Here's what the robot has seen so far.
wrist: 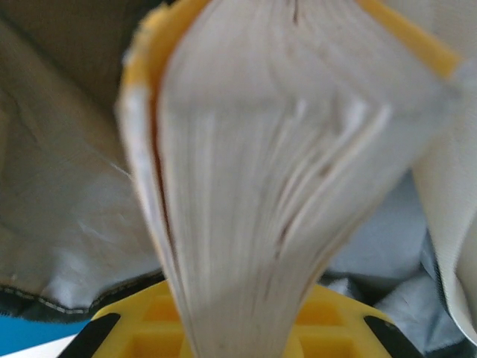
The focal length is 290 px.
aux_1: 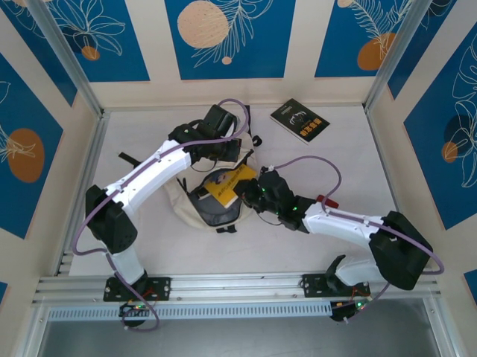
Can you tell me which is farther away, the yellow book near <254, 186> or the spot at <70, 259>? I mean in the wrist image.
spot at <70, 259>
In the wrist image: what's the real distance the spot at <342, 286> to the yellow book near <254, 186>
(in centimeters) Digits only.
15.8
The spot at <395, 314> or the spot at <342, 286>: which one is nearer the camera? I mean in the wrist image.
spot at <395, 314>
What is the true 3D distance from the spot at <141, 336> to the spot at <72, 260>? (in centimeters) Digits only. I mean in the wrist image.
10.2
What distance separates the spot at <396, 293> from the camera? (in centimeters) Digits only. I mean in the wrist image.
15.4
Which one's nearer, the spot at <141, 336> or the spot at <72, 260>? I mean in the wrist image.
spot at <141, 336>
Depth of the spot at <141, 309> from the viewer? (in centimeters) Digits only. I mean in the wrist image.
6.6
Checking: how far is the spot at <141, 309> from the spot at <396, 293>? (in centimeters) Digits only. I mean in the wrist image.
14.1
